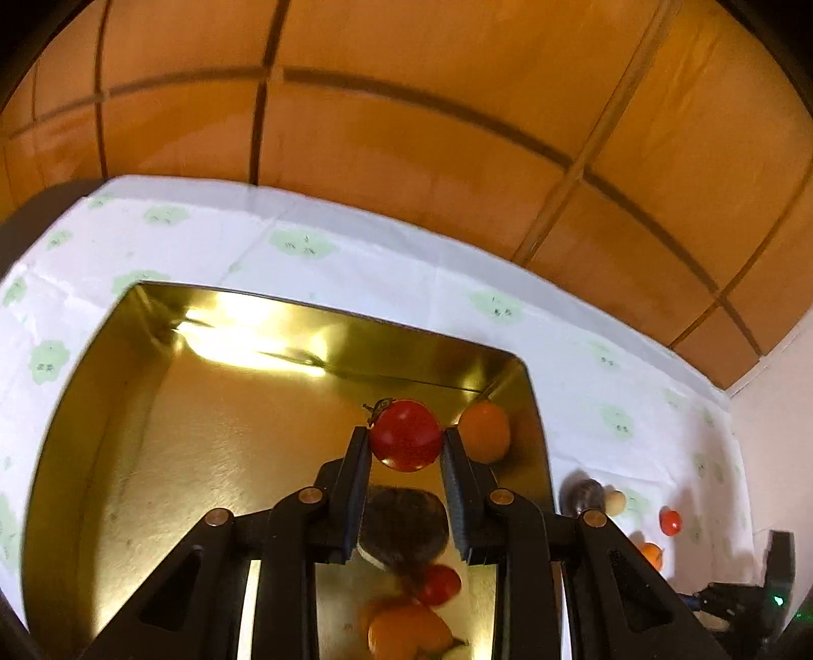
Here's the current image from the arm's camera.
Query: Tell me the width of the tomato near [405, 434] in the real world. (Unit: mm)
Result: Best guess: 26 mm.
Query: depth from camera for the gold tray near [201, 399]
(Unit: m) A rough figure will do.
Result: I'd estimate 0.17 m.
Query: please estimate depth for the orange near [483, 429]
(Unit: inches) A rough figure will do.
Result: 7 in, roughly.
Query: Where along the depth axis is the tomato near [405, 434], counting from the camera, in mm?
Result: Maybe 108 mm.
